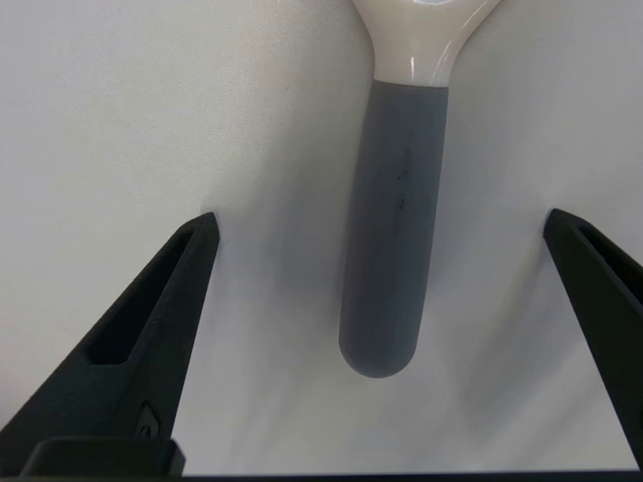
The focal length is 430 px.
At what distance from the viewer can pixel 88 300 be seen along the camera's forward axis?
0.472ft

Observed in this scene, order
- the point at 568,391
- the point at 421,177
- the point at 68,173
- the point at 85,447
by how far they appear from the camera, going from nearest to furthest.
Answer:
the point at 85,447, the point at 421,177, the point at 68,173, the point at 568,391

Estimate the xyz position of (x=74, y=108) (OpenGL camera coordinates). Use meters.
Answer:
(-0.062, 0.034, -0.115)

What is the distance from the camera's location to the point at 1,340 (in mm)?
154

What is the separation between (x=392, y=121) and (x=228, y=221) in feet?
0.187

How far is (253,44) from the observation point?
104mm

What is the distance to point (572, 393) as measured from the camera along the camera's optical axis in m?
0.150

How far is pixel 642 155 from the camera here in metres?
0.109

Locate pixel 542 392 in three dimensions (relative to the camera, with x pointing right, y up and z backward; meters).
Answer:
(0.081, -0.056, -0.151)

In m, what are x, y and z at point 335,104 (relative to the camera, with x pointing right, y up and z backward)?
(0.004, 0.034, -0.109)

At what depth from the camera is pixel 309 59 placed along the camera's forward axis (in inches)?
4.12

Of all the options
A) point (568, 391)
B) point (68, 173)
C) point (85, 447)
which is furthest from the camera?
point (568, 391)

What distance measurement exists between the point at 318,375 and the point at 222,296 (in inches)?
1.76

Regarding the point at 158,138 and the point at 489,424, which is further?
the point at 489,424

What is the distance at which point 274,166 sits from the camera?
0.387 ft

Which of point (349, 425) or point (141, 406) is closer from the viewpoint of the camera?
point (141, 406)

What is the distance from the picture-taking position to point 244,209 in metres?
0.125

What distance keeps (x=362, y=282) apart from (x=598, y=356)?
5.8 cm

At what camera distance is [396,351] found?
4.72 inches

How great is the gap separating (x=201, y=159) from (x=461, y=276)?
0.083 metres

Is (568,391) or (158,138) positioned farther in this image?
(568,391)

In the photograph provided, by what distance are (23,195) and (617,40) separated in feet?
0.527

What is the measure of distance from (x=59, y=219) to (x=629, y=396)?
15.0 cm
